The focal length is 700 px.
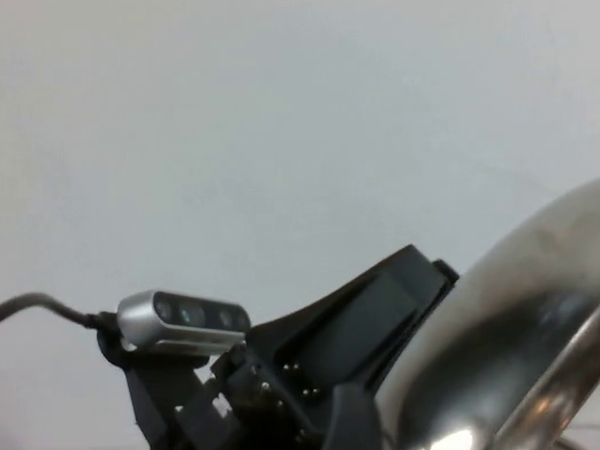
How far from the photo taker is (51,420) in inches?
42.38

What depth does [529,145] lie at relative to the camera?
523 millimetres

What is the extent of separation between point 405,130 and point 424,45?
2.72 inches

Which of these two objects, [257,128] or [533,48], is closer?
[533,48]

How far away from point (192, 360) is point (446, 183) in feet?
0.988

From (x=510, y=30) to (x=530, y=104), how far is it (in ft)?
0.177

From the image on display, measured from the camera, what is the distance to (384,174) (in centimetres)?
58.9

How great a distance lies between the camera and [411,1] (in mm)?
510

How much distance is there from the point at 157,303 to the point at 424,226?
1.081 ft

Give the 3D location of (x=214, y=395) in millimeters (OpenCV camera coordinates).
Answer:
(-30, 61, 247)

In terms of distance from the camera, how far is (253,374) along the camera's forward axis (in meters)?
0.242

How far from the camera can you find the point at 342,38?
1.792ft

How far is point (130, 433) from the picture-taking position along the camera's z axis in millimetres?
992

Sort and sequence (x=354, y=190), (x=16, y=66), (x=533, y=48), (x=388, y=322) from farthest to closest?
(x=16, y=66), (x=354, y=190), (x=533, y=48), (x=388, y=322)

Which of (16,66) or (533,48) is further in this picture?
(16,66)

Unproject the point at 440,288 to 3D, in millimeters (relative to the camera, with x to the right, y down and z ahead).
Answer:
(52, 23, 259)

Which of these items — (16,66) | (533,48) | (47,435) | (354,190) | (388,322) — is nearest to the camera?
(388,322)

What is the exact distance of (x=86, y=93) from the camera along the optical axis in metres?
0.692

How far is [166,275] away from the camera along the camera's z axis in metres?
0.780

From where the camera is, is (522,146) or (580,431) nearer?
(522,146)

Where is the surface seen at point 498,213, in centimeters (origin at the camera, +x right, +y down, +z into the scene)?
(15.6, -0.9, 56.0)

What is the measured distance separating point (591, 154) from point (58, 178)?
1.790 feet

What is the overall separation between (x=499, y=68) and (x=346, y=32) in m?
0.118
